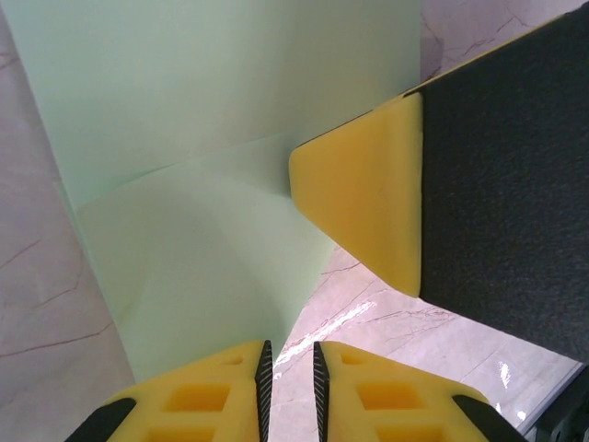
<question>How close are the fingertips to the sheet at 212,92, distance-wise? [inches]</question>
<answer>2.6</answer>
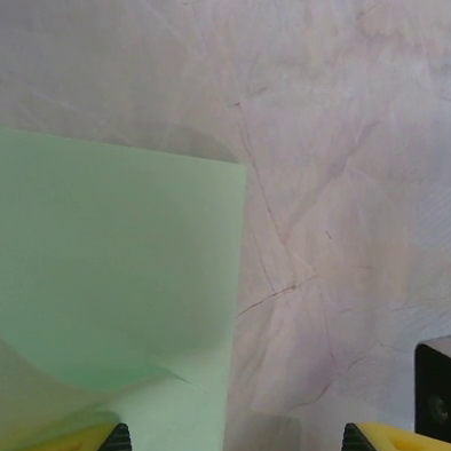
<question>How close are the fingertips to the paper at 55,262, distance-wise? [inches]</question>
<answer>2.0</answer>
